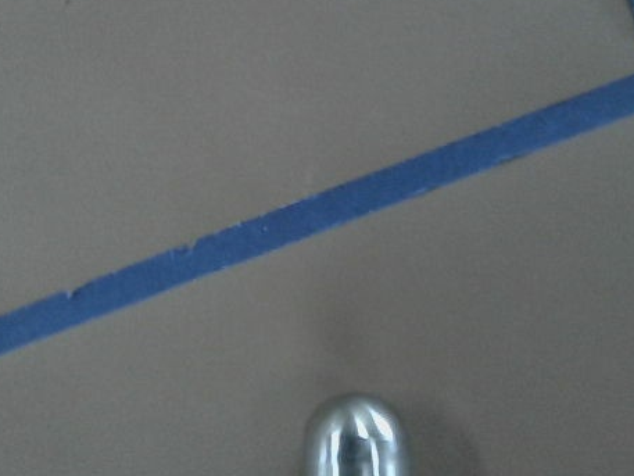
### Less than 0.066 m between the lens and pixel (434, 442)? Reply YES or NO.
NO

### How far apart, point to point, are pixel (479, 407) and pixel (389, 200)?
0.06 m

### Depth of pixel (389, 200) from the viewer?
0.17 m

